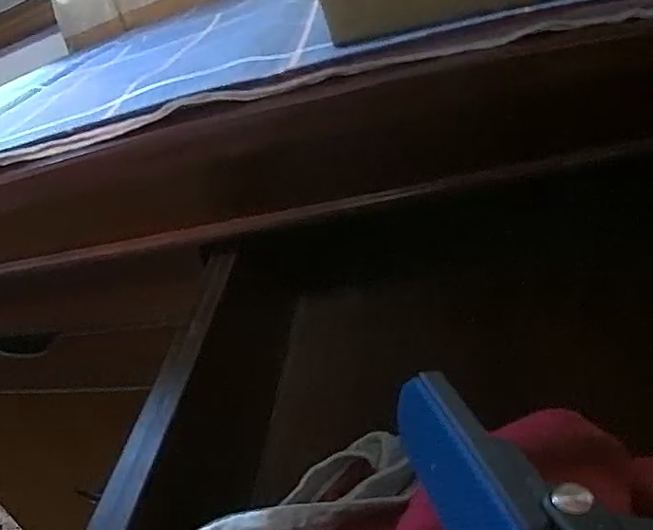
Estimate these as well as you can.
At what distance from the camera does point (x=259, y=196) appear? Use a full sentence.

The z-distance from the camera to point (x=259, y=196) is 22.8 cm.

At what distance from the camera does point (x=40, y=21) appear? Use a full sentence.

The z-distance from the camera to point (x=40, y=21) is 78.4 cm.

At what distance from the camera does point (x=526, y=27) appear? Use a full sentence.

The z-distance from the camera to point (x=526, y=27) is 19.1 cm.

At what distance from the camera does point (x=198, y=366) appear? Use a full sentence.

The z-distance from the camera to point (x=198, y=366) is 20.3 cm.

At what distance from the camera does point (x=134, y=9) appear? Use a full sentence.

The z-distance from the camera to point (x=134, y=9) is 75.0 cm.

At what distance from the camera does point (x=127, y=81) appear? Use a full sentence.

The z-distance from the camera to point (x=127, y=81) is 31.1 cm.

